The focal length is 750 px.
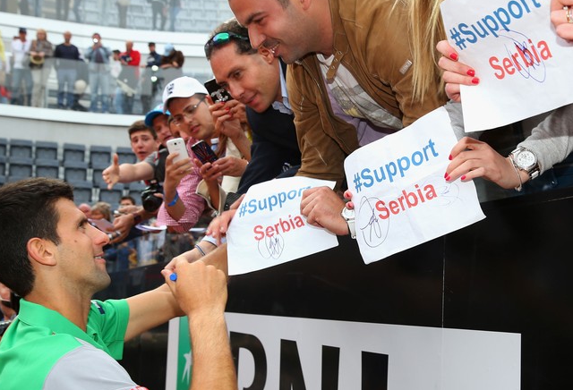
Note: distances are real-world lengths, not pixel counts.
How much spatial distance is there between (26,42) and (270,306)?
13.4m

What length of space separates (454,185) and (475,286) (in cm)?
30

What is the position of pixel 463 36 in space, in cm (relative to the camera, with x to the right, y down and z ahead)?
(39, -35, 165)

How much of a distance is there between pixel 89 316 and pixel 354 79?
120 centimetres

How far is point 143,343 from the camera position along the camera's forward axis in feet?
14.5

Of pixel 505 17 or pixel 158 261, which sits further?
pixel 158 261

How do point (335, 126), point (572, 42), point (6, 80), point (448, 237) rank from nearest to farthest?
point (572, 42)
point (448, 237)
point (335, 126)
point (6, 80)

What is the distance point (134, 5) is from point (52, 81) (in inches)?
163

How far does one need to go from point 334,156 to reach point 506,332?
96 centimetres

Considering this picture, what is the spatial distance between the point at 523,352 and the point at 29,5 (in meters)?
17.7

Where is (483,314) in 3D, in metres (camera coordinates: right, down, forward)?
(0.49, 0.30, 1.88)

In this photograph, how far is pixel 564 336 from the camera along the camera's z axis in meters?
1.64

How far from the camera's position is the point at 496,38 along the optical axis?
1.60m

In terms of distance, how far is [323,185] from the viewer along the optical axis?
2323 mm

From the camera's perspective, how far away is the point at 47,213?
2332 millimetres

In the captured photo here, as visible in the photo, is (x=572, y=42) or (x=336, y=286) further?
(x=336, y=286)

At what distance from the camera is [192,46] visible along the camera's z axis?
59.2 feet

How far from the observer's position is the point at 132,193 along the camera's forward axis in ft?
43.0

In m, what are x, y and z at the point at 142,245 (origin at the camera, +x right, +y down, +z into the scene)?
(-0.88, 0.31, 4.62)

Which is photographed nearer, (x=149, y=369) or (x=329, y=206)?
(x=329, y=206)

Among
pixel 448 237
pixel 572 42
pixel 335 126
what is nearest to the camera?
pixel 572 42

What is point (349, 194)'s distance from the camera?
206 cm

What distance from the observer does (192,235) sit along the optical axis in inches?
152
